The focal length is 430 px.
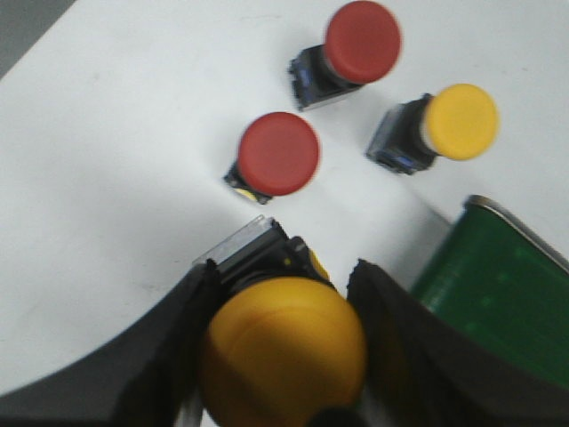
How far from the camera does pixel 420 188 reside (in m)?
0.289

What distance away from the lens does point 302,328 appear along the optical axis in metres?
0.094

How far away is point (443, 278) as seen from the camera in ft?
0.712

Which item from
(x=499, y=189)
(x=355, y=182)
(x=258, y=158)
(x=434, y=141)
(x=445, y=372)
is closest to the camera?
(x=445, y=372)

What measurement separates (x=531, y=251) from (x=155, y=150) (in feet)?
0.687

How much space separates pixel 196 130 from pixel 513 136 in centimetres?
21.5

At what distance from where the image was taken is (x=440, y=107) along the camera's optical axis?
211mm

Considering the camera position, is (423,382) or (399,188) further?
(399,188)

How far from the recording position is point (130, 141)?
0.249m

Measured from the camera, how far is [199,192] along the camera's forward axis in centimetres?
25.8

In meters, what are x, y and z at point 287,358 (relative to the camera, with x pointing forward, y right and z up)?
(0.093, 0.000, -0.035)

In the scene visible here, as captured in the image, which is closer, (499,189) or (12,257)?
(12,257)

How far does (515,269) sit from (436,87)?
0.428 ft

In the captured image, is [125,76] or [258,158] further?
[125,76]

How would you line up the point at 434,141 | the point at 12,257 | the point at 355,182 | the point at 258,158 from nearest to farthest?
the point at 258,158, the point at 434,141, the point at 12,257, the point at 355,182

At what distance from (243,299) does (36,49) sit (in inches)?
8.43

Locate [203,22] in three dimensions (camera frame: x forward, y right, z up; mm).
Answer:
(259, -49, 101)

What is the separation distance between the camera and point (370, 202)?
0.282 metres

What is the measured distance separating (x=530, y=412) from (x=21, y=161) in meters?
0.254

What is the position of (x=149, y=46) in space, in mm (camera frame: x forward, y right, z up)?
(252, -78, 85)

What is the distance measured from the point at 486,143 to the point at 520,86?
4.81 inches

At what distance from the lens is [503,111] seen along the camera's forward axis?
0.303 metres

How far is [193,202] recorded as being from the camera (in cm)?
25.7
